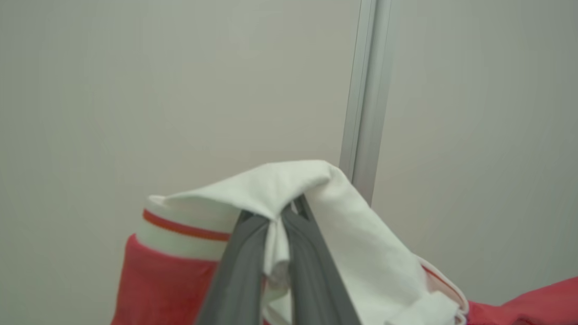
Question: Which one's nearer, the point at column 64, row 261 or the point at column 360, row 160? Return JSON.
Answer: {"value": "point at column 64, row 261"}

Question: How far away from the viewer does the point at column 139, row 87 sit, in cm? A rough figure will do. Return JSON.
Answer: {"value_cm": 33}

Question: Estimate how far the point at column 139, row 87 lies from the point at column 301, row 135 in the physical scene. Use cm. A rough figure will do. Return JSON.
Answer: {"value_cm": 23}

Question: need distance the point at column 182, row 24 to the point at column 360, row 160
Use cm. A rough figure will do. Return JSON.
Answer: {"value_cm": 33}

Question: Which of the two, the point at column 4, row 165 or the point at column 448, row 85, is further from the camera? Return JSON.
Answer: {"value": "point at column 448, row 85"}

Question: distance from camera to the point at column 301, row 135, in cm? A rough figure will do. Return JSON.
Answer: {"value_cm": 39}

